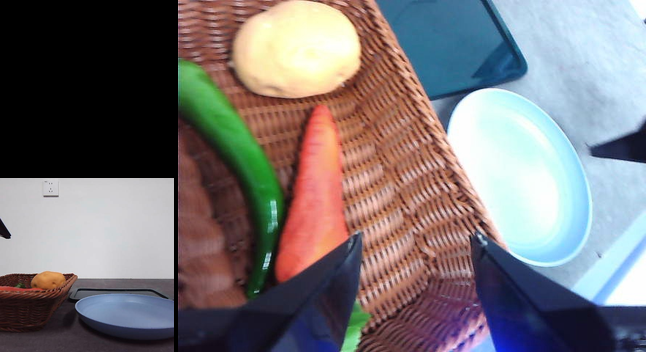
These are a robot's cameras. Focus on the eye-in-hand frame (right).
Question: What three-part shift, in the hand's frame, reaches the potato near (296, 47)? (in millimeters)
Answer: Shift 80 mm left, 74 mm up and 122 mm forward.

Question: By how much should the gripper move forward to bring its tips level with the brown wicker basket near (398, 198)? (in millimeters)
Answer: About 141 mm.

Question: How far is the long green pepper near (240, 157) in front of your fingers, counting only the gripper's forward direction? (in millimeters)
Answer: Approximately 83 mm.

